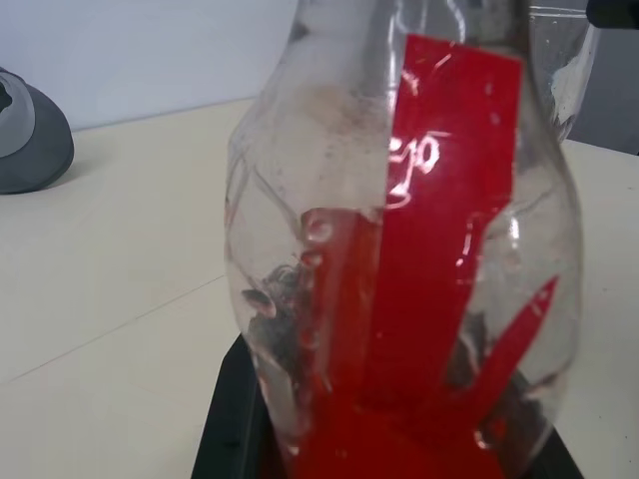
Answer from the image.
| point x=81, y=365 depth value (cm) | 22.2 |
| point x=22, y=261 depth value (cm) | 29.7 |
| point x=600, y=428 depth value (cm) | 20.2 |
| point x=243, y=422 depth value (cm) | 6.1 |
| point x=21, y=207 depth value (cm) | 36.2 |
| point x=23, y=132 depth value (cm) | 35.2 |
